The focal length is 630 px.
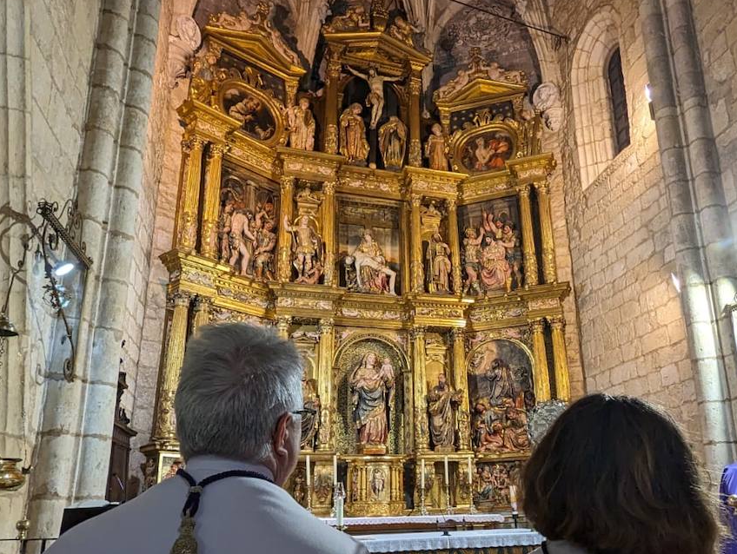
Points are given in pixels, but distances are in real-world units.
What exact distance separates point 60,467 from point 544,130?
937 cm

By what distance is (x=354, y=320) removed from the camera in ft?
31.8

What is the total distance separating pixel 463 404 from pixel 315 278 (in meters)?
2.93

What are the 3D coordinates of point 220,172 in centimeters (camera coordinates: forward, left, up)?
(953, 211, 148)

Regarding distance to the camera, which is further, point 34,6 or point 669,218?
point 669,218

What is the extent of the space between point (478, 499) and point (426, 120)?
6768 mm

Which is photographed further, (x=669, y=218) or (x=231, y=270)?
(x=231, y=270)

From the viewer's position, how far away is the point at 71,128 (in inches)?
203

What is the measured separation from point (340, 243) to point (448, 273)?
1.82 meters

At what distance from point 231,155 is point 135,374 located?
3590 mm

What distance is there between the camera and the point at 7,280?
12.9 ft

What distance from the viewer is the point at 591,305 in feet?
30.2

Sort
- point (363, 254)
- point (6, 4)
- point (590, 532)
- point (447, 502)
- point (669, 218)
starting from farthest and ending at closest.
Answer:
point (363, 254)
point (447, 502)
point (669, 218)
point (6, 4)
point (590, 532)

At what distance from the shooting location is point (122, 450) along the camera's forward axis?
6.78 m

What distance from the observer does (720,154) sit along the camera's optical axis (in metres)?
6.42

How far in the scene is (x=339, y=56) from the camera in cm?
1159

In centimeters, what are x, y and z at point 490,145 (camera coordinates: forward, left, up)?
(1137, -221, 233)

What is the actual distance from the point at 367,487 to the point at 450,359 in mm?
2363

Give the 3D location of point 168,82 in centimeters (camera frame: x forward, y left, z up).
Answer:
(961, 282, 275)

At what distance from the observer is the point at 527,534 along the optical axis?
478 cm

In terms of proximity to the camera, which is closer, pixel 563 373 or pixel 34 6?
pixel 34 6

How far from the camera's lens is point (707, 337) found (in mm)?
6014

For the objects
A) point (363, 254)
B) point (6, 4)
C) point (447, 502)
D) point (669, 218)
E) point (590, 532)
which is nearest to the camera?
point (590, 532)
